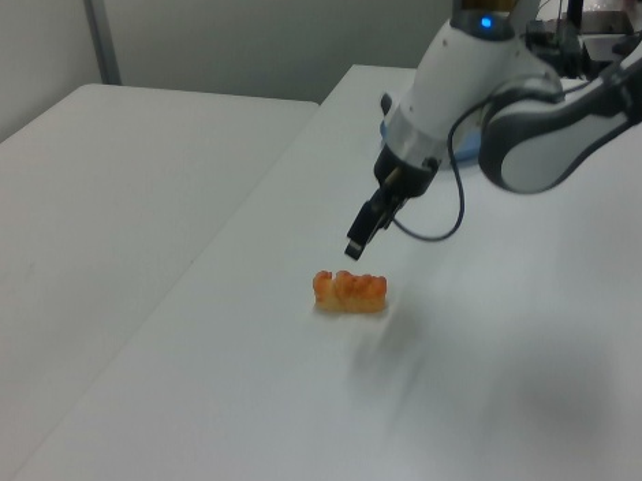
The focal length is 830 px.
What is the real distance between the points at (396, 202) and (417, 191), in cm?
3.9
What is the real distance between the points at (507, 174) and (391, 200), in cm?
19.2
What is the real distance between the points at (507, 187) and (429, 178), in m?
0.137
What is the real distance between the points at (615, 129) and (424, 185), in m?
0.248
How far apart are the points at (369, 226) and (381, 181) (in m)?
0.058
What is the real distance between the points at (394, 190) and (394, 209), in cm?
3.9
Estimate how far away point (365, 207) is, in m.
1.030
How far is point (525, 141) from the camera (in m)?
0.865
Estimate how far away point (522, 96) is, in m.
0.899
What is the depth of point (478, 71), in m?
0.900
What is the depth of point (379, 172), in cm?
103.9
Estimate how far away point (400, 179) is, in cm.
102.1
